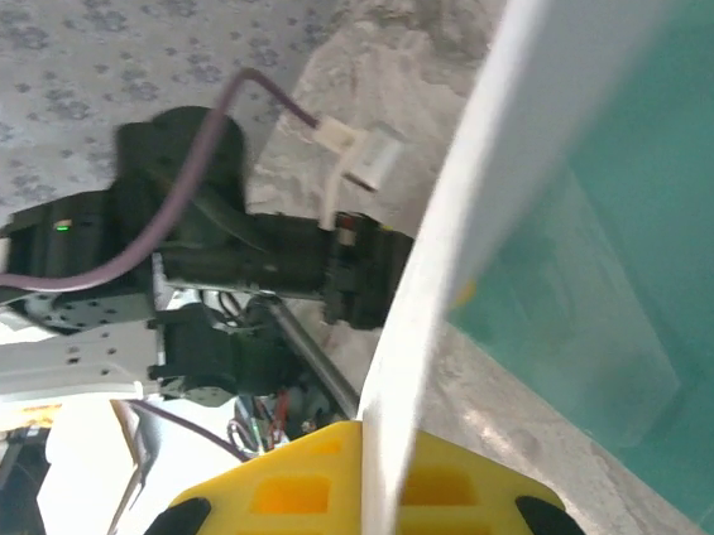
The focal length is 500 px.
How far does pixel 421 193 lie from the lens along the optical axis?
46.7cm

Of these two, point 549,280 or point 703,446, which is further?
point 549,280

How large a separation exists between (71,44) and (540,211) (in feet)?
1.789

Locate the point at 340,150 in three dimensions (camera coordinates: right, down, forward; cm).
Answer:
(-1.1, -7.7, 32.5)

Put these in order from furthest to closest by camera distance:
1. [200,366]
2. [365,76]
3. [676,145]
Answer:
[365,76] → [200,366] → [676,145]

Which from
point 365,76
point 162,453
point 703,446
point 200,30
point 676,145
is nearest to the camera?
point 703,446

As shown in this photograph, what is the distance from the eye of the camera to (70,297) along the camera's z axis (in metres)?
0.282

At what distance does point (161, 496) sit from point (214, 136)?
1.972 ft

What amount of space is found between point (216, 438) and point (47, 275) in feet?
1.257

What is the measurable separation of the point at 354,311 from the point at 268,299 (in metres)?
0.299

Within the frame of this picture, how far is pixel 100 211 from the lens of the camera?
0.299 metres

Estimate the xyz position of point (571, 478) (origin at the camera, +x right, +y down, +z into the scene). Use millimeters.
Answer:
(141, 139, 325)

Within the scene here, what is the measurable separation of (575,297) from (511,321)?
0.051 metres

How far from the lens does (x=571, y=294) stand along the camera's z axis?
34.9 centimetres

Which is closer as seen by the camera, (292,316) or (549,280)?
(549,280)

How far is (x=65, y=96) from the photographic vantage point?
578 mm

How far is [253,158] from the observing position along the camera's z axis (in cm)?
70.8

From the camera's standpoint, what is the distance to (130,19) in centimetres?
57.5

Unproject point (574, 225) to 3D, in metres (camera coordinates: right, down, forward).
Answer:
(0.158, -0.031, 0.357)

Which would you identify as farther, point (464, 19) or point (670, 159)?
point (464, 19)

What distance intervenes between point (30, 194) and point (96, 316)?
1.362ft

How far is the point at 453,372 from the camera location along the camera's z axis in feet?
1.328

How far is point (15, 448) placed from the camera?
1.242m
